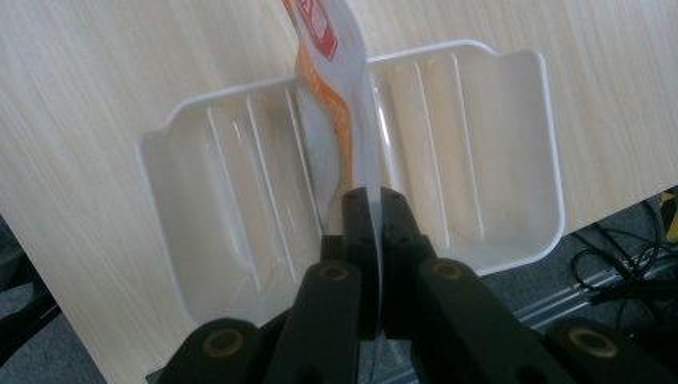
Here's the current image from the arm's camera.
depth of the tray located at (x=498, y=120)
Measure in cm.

23.3 centimeters

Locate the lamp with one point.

Not in this picture

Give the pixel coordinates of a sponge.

Not in view

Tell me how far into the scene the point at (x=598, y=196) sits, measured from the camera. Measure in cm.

29.7 centimeters

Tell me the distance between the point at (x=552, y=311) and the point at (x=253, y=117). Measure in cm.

104.9 centimeters

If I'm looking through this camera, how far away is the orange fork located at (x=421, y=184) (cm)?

Orange fork not found

